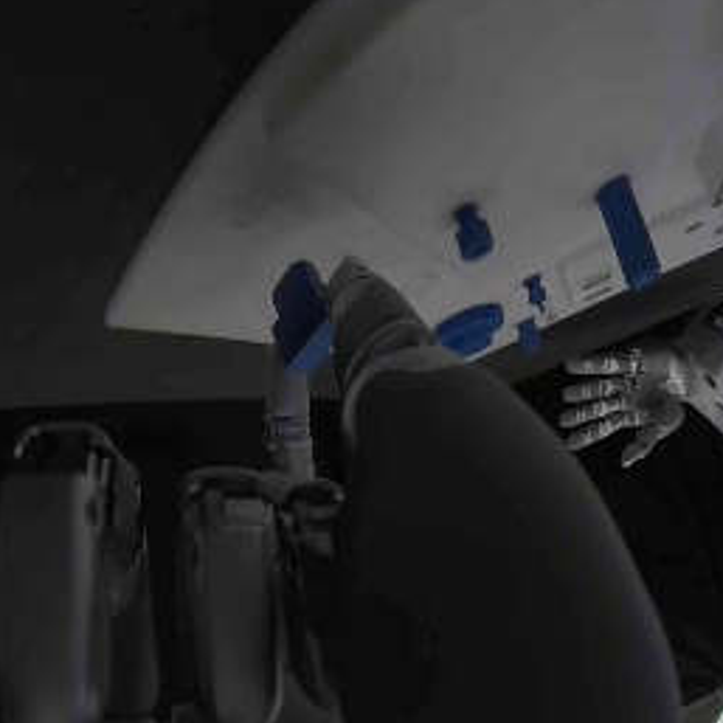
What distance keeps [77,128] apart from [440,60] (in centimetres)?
9.4

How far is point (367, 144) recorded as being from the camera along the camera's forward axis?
0.098m

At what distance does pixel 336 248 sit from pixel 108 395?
0.174 m

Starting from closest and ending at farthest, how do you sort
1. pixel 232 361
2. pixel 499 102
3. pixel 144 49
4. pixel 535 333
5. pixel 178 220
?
1. pixel 144 49
2. pixel 499 102
3. pixel 178 220
4. pixel 232 361
5. pixel 535 333

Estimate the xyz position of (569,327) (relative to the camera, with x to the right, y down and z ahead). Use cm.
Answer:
(26.9, -4.2, 45.1)

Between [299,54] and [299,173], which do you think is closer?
[299,54]

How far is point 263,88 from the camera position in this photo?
3.56 inches

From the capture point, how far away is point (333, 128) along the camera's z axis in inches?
3.51

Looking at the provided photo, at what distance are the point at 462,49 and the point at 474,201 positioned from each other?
6.1 cm

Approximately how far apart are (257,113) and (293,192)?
32 mm

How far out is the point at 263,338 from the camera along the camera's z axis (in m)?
0.223

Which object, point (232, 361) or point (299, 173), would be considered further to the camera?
point (232, 361)

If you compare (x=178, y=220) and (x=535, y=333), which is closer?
(x=178, y=220)

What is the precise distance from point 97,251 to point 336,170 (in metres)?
0.092

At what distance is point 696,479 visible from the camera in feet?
2.948

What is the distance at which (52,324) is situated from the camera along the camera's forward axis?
0.139 m

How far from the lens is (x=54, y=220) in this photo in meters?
0.099

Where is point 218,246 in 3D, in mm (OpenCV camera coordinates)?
(-54, -36, 137)

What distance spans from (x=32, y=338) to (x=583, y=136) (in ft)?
0.776

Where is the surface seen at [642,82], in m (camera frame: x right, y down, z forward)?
(0.088, -0.075, 0.091)

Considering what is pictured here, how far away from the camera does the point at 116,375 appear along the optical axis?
0.202m

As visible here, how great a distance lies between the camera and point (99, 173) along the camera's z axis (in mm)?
95

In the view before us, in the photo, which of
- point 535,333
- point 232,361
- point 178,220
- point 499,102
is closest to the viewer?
point 499,102
